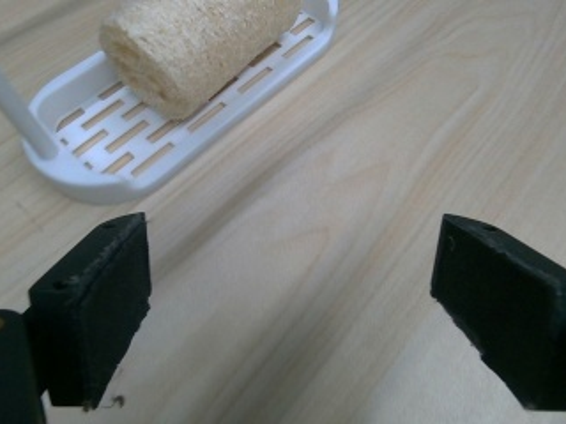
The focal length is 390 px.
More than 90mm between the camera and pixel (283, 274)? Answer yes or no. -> yes
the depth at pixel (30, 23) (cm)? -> The depth is 19.8cm.
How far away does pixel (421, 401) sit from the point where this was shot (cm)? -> Looks like 12.9cm.
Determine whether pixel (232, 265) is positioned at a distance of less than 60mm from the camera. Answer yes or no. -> no
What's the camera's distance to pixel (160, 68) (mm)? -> Approximately 137mm.
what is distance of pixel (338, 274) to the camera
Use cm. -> Around 14.7cm.
